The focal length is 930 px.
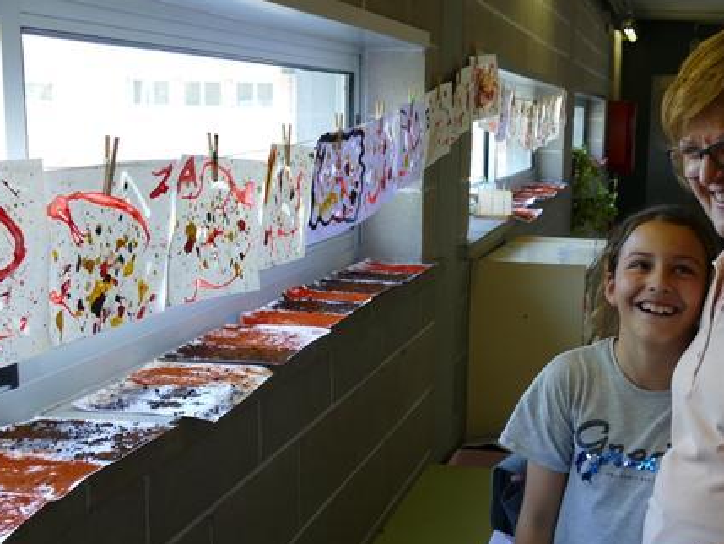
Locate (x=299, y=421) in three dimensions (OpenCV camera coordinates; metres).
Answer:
(-0.14, 0.35, 2.19)

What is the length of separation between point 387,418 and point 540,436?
4.45 ft

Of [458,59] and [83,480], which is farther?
[458,59]

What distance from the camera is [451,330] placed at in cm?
363

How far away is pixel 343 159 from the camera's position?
2379mm

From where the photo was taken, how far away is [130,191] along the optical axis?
157cm

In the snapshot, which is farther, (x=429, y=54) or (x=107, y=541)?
(x=429, y=54)

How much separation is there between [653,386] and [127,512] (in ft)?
2.88

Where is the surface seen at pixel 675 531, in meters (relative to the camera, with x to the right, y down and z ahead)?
(0.42, 0.35, 1.20)

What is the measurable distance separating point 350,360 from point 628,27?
964cm

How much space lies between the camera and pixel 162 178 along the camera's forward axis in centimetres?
165

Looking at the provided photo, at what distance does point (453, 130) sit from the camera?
335cm

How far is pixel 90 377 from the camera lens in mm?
1759

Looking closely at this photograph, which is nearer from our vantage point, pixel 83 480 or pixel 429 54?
pixel 83 480

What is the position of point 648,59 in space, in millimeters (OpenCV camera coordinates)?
(3976, -2941, 12586)

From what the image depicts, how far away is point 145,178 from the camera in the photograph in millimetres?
1605

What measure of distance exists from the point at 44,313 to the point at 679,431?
905 mm

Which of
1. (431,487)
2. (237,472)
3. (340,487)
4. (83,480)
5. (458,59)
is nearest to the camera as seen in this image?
(83,480)

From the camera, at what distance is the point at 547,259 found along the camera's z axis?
3.99 m

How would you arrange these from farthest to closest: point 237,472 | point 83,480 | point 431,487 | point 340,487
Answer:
point 431,487 → point 340,487 → point 237,472 → point 83,480

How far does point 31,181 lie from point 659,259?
96 cm

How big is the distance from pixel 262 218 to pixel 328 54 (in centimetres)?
96

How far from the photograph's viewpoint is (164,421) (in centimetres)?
159
